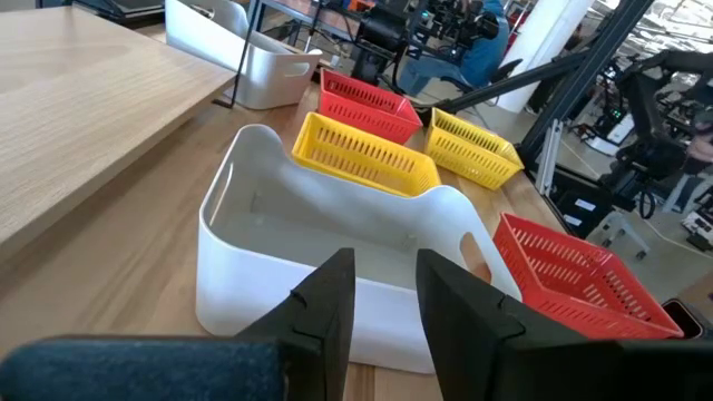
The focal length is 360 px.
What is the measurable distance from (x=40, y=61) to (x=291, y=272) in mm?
307

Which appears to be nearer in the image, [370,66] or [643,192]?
[370,66]

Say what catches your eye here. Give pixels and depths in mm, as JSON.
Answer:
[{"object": "white basket", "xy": [312, 300], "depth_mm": 71}]

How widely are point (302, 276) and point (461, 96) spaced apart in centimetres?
59.7

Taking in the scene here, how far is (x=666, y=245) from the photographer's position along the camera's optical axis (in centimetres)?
325.2

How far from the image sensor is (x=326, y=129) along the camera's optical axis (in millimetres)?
415

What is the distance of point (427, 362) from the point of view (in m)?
0.238

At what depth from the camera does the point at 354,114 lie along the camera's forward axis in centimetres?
50.2

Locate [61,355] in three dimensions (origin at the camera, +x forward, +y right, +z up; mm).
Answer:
(33, -28, -14)

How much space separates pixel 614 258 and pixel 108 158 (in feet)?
1.586

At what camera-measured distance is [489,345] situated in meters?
0.062

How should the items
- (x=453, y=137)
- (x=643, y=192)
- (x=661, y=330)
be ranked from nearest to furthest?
(x=661, y=330)
(x=453, y=137)
(x=643, y=192)

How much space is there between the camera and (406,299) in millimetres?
205

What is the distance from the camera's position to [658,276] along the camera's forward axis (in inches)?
107.57

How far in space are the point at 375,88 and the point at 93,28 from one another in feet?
1.202

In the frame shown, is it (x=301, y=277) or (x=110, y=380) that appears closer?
(x=110, y=380)

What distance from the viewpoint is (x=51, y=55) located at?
1.040ft

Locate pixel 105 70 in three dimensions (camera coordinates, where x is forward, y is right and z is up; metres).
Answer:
(0.333, -0.237, 0.125)
